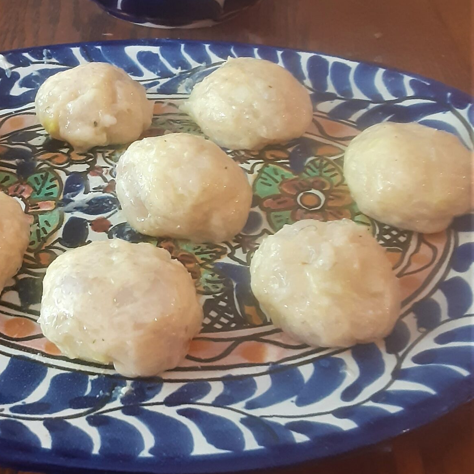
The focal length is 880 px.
(1) Would the glossy dough ball near x=120, y=307 make it through a 100 mm-wide passage? Yes or no?
Solution: Yes.
(2) From where this photo was taken, how far away is the glossy dough ball near x=120, y=307 in mm?
Solution: Approx. 335 mm.
